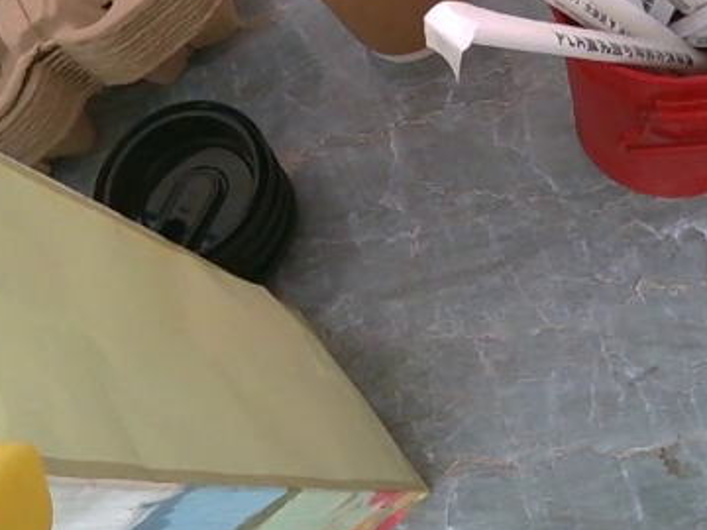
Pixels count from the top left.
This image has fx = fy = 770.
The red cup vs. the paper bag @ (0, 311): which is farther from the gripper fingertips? The red cup
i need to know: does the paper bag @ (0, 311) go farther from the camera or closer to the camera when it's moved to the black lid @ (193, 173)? Farther
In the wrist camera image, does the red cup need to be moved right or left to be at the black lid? Left
